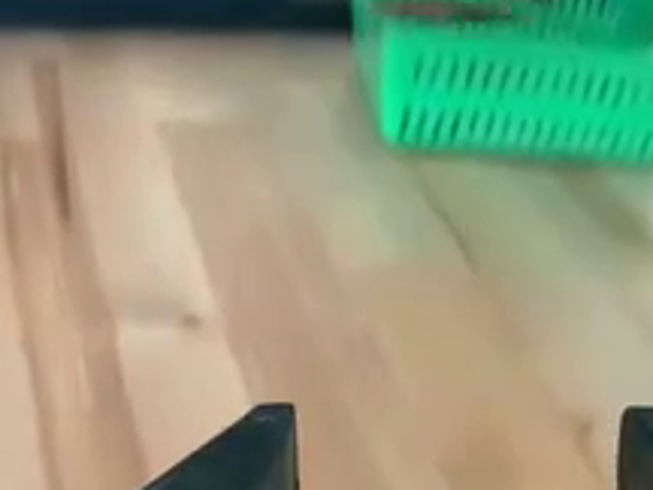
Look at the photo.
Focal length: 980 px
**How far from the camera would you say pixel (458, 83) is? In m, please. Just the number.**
0.380

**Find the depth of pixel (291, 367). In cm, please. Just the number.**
28.1

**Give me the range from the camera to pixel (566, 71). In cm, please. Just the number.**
38.2

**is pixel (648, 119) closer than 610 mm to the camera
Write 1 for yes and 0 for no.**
1

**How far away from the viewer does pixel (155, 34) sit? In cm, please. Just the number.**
45.2

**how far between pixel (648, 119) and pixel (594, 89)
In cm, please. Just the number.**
3.0

